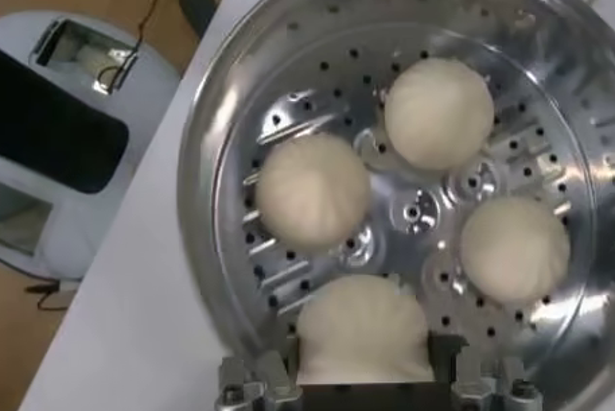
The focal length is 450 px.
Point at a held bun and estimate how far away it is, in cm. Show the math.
Pixel: (364, 330)
Endpoints: (296, 330), (428, 327)
Span in pixels = sqrt((428 - 296)^2 + (330 - 327)^2) = 132 px
Actual span ≈ 6.9 cm
Depth = focal length * actual span / span in pixels = 450 * 6.9 / 132 = 23.5 cm
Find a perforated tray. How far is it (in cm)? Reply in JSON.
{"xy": [421, 210], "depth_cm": 31.9}
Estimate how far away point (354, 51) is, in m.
0.33
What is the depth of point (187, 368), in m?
0.44
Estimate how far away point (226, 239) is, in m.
0.30
